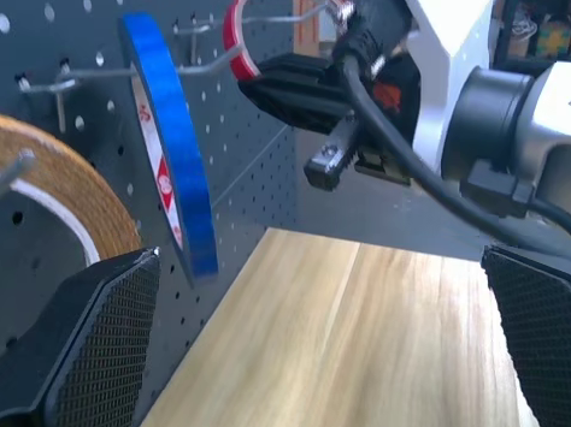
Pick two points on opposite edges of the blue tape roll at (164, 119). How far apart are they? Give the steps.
True span: about 9.8 cm
Endpoints: (137, 13), (206, 276)
Span in pixels = sqrt((206 - 137)^2 + (276 - 13)^2) = 272 px
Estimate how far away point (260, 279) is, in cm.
44.2
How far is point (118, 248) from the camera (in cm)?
15.0
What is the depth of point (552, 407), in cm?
8.0
